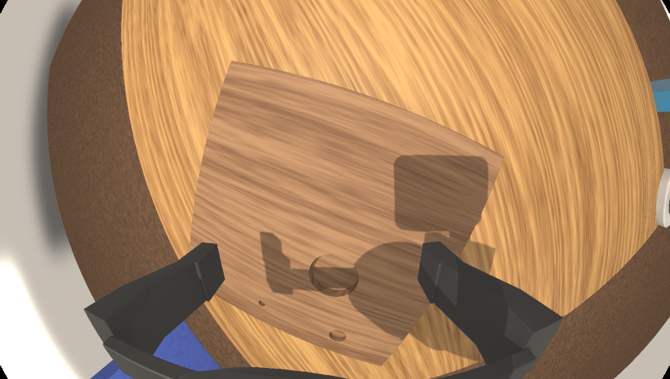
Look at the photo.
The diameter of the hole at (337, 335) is 15 mm.
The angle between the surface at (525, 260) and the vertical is 90 degrees.
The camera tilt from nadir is 14 degrees.
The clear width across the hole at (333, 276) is 39 mm.
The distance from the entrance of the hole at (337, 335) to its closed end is 6 mm.
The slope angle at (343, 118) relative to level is 0 degrees.
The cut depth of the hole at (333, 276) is 10 mm.
